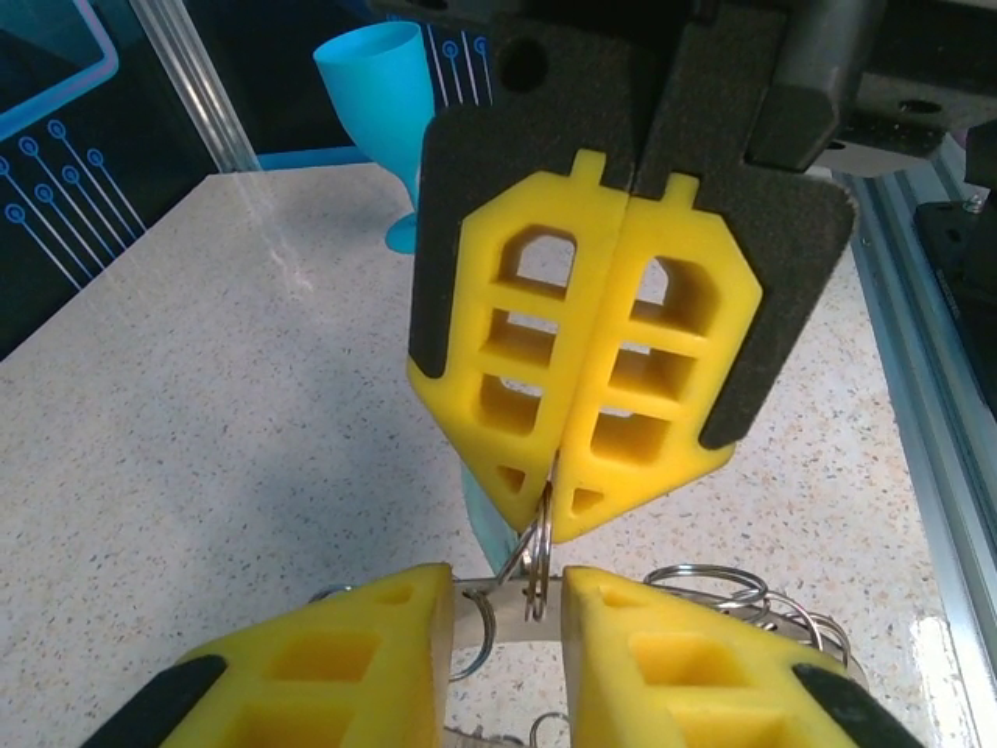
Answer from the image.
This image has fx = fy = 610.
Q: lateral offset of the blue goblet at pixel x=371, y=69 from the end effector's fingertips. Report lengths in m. Left 0.098 metres
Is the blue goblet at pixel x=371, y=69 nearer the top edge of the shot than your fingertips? Yes
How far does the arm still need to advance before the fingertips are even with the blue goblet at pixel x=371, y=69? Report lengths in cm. ~40.4 centimetres
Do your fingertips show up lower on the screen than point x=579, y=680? No
